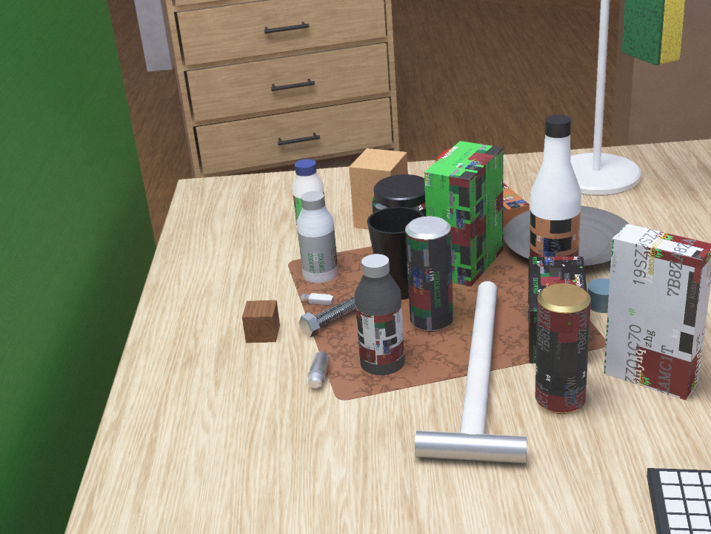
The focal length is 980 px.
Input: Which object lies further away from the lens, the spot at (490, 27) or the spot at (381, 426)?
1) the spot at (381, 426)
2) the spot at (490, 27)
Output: 2)
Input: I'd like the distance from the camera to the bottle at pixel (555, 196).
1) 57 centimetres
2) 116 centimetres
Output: 2)
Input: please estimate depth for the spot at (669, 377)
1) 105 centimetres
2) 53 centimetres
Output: 1)
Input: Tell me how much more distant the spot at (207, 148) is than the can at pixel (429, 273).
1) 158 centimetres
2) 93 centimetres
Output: 1)
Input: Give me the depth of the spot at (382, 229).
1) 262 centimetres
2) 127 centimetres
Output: 2)
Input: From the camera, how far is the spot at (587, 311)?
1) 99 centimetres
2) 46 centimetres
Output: 1)
